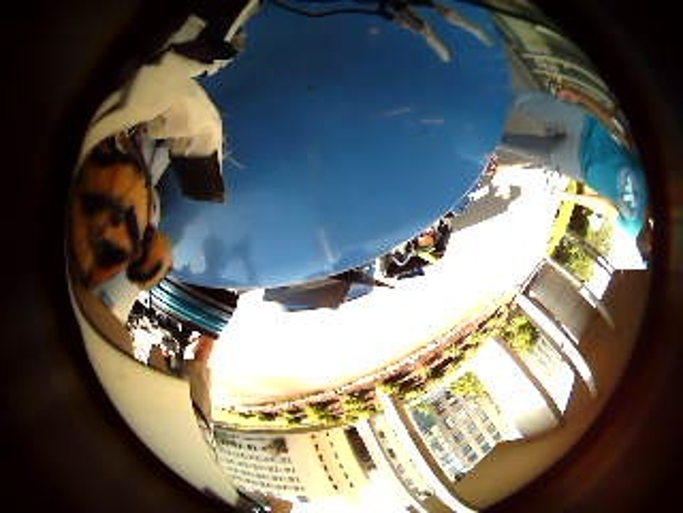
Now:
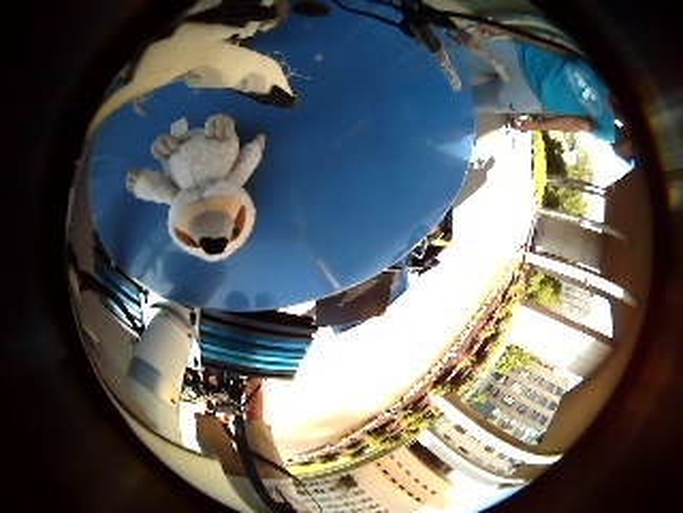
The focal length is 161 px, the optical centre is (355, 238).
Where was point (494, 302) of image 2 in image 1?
[468, 327]
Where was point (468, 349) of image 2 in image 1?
[428, 361]
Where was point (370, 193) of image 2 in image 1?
[279, 202]
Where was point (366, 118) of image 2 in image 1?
[294, 104]
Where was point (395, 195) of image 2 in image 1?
[320, 210]
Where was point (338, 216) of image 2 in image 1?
[236, 222]
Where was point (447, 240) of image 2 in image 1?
[436, 256]
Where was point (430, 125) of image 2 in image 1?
[414, 124]
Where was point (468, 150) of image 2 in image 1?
[473, 174]
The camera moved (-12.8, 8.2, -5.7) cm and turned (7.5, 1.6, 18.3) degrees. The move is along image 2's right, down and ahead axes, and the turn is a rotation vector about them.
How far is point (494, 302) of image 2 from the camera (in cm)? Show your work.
Same point in image 1: (468, 327)
Lens distortion: too large to triangulate
Estimated depth ≈ 381.8 cm
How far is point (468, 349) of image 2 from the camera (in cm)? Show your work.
Same point in image 1: (428, 361)
Lens distortion: too large to triangulate
Estimated depth ≈ 369.3 cm
